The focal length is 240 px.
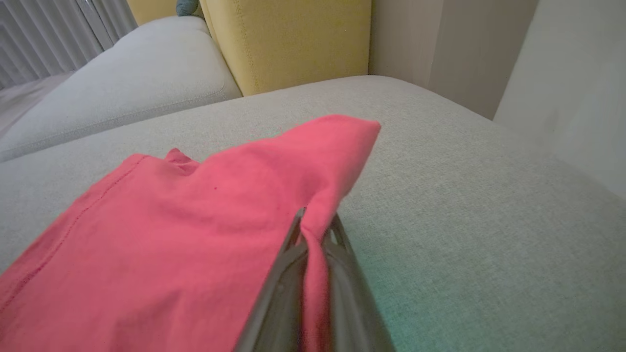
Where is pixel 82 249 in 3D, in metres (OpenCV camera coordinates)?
(-0.135, 0.031, 0.136)

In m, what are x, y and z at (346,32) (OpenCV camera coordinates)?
(0.069, -0.349, 0.507)

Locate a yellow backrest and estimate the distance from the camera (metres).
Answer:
(293, 38), 0.480 metres

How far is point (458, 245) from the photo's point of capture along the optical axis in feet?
0.554

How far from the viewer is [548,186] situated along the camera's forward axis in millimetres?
200

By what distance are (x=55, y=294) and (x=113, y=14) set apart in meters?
3.878

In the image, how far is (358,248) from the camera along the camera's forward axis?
170 mm

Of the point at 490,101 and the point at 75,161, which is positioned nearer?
the point at 75,161

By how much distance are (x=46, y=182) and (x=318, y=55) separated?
49.4cm

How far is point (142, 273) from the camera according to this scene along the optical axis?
0.387ft

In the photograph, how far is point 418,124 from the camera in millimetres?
281

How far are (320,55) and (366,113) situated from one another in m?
0.290

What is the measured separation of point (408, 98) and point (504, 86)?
1.177ft

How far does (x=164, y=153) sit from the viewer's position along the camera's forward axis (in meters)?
0.258

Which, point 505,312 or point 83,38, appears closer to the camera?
point 505,312

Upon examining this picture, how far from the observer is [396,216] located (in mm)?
188

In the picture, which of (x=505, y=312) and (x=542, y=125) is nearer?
(x=505, y=312)

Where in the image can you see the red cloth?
[205,230]

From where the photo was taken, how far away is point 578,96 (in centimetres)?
40.1
